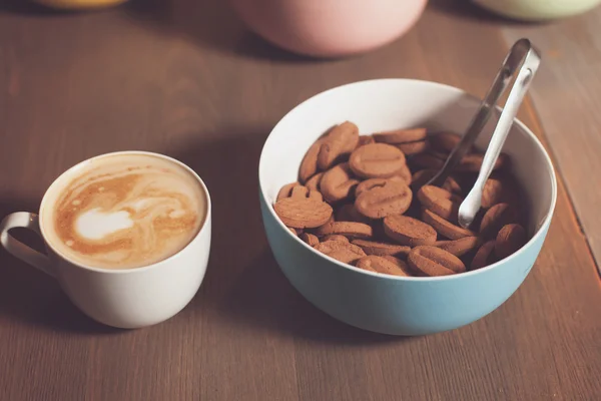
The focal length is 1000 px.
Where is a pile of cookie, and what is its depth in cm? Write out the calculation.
Location: (400, 204)
Edge pixels: (285, 185), (524, 226)
Apparent size = sqrt((524 - 285)**2 + (226 - 185)**2) = 242 px
Actual size ~ 13.3 cm
Depth = focal length * actual size / apparent size = 1000 * 13.3 / 242 = 55.0 cm
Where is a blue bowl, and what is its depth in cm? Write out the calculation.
Location: (394, 290)
Edge pixels: (279, 121), (512, 292)
Apparent size = sqrt((512 - 279)**2 + (292 - 121)**2) = 289 px
Actual size ~ 14.7 cm
Depth = focal length * actual size / apparent size = 1000 * 14.7 / 289 = 50.9 cm
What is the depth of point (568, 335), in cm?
53.5
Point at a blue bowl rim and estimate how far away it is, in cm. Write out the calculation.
Location: (419, 279)
Edge pixels: (260, 158), (553, 211)
Apparent size = sqrt((553 - 260)**2 + (211 - 158)**2) = 298 px
Actual size ~ 14.7 cm
Depth = focal length * actual size / apparent size = 1000 * 14.7 / 298 = 49.3 cm
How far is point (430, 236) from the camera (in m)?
0.528
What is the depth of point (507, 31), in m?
0.749
